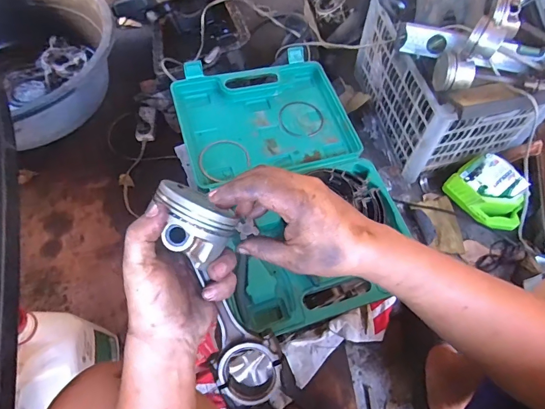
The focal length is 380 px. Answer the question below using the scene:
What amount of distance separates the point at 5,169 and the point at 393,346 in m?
0.72

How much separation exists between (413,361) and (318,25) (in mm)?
926

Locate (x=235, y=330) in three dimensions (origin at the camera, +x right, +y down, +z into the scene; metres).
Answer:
(-0.033, 0.113, 0.349)

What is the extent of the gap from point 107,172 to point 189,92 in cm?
45.7

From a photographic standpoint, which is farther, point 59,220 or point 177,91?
point 59,220

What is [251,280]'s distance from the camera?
0.49m

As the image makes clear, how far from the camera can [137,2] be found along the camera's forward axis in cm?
111.1

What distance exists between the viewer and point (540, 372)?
29.5 centimetres

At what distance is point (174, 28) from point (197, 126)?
0.68m

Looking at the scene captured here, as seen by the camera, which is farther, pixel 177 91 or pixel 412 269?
pixel 177 91

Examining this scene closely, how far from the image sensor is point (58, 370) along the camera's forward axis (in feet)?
1.91

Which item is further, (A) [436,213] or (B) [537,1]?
(A) [436,213]

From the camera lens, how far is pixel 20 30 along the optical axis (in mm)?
1295

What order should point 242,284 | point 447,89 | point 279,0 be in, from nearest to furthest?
point 242,284, point 447,89, point 279,0

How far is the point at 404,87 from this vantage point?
84.6 centimetres

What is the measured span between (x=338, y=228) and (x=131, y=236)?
6.20 inches

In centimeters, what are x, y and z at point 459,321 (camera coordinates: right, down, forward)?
(15.6, 9.7, 31.2)

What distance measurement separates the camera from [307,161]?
0.61m

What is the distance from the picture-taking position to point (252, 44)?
1334 millimetres

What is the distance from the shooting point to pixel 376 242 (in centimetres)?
31.1

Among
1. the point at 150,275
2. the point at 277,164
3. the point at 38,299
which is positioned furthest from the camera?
the point at 38,299

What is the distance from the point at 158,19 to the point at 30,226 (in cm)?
68.3

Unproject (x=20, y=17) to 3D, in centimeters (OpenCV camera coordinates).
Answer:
(-82.1, -61.4, 128.0)
